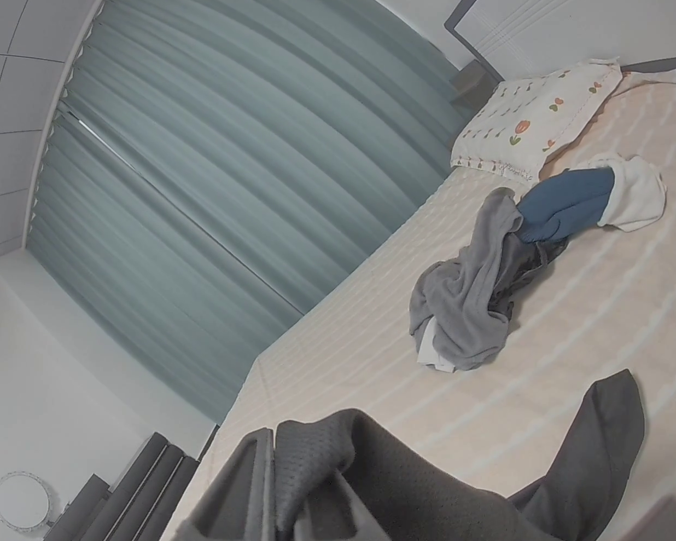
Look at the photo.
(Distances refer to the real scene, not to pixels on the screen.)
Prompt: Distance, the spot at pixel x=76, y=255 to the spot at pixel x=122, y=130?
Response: 127.7 centimeters

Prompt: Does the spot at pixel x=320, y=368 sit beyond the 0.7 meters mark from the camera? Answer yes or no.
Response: yes

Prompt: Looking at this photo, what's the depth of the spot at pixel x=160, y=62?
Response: 131.3 centimeters

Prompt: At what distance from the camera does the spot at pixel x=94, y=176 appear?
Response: 158.4 centimeters

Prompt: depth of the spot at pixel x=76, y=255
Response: 183.8 centimeters

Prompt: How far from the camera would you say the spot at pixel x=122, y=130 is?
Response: 146.5 centimeters

